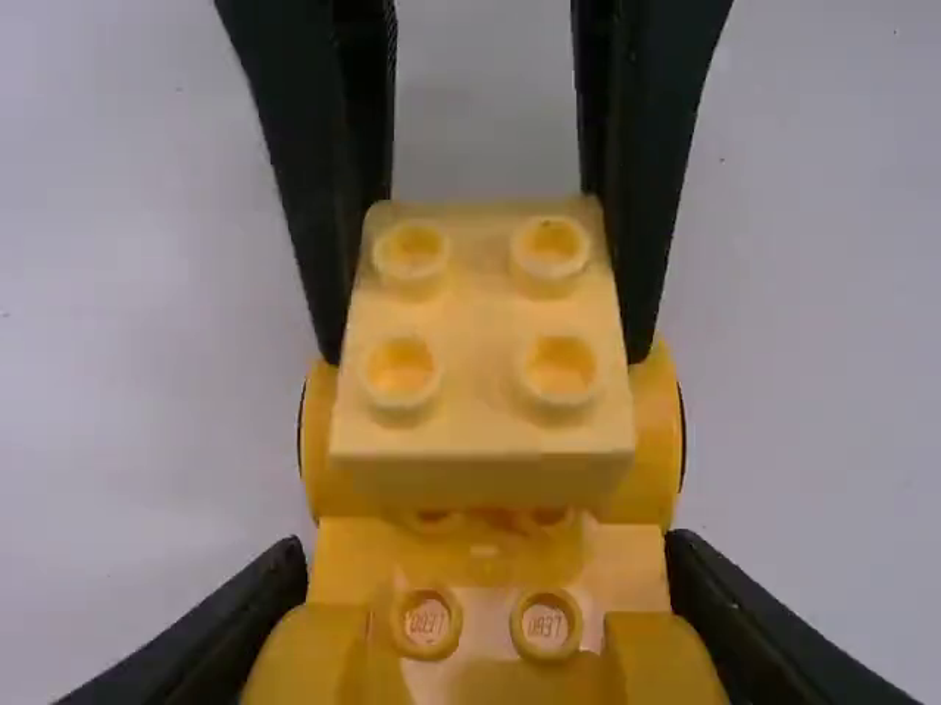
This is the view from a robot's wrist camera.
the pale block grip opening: 3.3 centimetres
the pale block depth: 6.7 centimetres
